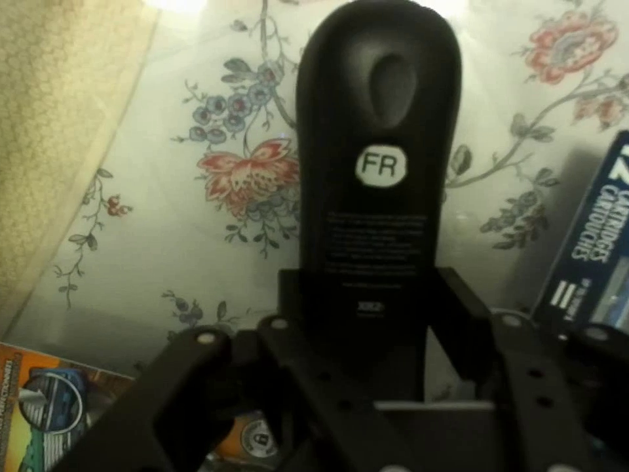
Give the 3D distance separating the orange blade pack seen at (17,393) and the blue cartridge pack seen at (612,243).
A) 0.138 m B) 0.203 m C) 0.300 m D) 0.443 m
B
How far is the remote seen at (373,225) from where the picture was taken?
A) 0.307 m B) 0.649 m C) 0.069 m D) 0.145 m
D
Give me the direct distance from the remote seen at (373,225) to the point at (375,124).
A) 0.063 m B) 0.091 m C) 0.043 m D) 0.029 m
D
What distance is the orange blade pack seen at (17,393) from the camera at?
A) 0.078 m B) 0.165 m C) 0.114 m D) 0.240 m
B
